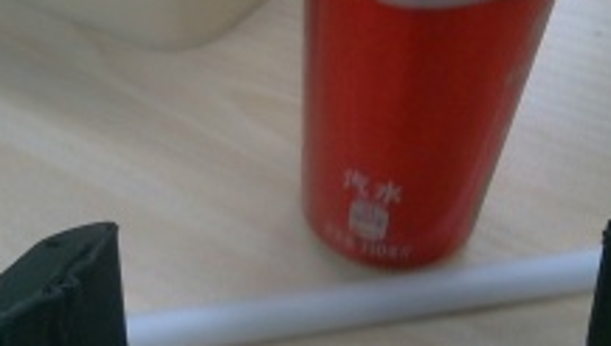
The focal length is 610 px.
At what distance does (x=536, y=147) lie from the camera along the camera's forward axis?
226 millimetres

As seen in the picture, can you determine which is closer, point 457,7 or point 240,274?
point 457,7

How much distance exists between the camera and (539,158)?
0.726ft

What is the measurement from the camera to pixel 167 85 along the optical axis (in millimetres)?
246

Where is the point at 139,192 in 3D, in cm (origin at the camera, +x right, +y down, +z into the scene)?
(-5.6, 0.7, 20.7)

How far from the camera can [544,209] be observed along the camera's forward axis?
206 millimetres

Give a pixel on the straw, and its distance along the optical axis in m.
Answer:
[381,299], 0.174 m

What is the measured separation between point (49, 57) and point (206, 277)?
133mm

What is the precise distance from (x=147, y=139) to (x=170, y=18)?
5.6 centimetres

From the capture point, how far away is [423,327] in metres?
0.174

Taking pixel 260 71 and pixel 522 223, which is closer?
pixel 522 223

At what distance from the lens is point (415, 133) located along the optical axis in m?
0.143

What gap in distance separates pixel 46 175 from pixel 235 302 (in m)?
0.086

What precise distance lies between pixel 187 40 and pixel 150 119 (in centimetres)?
4.4

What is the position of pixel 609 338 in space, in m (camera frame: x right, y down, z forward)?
(0.045, 0.024, 0.088)

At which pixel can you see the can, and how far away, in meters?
(437, 54), 0.127 meters

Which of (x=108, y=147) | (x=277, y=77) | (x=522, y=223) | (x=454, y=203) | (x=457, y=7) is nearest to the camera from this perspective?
(x=457, y=7)

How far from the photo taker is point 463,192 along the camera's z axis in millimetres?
163

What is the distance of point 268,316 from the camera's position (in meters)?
0.172
